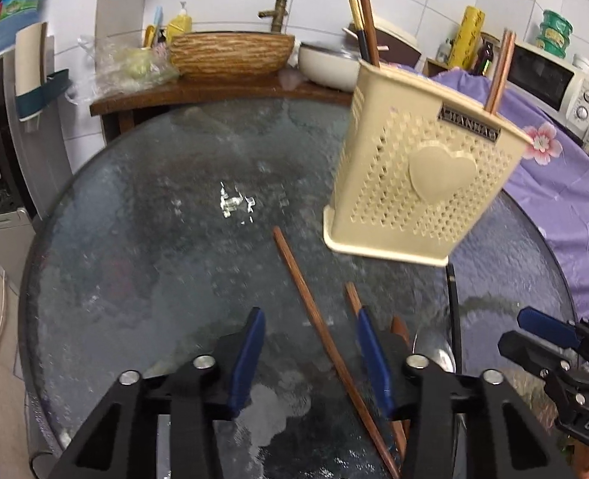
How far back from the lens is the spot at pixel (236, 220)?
Looks like 24.7 cm.
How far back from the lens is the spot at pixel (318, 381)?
Looks like 15.4 cm.
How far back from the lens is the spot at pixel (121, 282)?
Looks like 18.1 cm.
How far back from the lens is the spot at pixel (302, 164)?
Looks like 34.0 cm.
